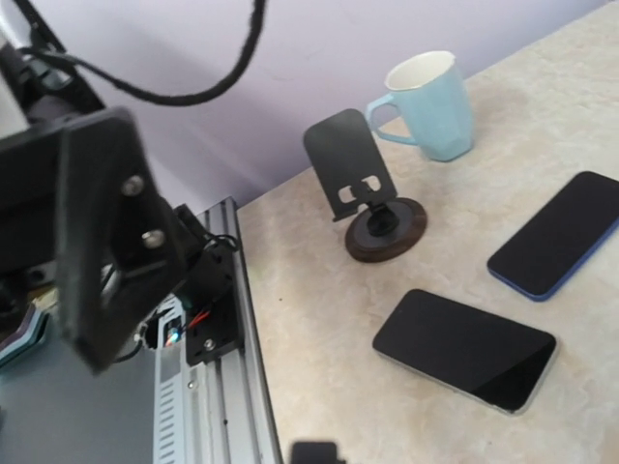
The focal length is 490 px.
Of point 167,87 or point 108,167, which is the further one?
point 167,87

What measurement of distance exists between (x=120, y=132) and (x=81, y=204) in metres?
0.032

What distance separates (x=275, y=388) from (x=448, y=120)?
13.20 inches

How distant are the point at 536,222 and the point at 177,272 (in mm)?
363

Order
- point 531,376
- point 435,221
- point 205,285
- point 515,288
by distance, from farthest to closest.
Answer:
point 205,285 → point 435,221 → point 515,288 → point 531,376

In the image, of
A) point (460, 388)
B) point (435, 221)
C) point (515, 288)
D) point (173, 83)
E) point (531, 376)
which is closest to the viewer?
point (531, 376)

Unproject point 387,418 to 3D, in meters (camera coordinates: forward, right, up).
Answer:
(0.371, 0.065, -0.146)

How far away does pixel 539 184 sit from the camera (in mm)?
472

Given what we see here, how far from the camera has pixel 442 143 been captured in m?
0.545

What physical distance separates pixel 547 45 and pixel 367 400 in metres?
0.577

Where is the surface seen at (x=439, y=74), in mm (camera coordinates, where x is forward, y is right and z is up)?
(492, 141, 165)

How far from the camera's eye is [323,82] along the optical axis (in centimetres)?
70.4

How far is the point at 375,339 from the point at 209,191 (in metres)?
0.435

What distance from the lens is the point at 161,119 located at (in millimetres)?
689

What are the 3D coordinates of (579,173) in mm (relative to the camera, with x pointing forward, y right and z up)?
(439, 267, 57)

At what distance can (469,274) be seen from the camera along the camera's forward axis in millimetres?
435

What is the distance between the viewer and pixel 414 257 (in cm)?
48.4

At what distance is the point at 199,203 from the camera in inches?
30.53

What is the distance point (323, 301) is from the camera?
0.502m

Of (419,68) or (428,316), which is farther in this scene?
(419,68)

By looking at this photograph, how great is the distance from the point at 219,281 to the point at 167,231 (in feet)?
1.338

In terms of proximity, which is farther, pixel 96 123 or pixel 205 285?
pixel 205 285

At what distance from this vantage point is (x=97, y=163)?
138 millimetres
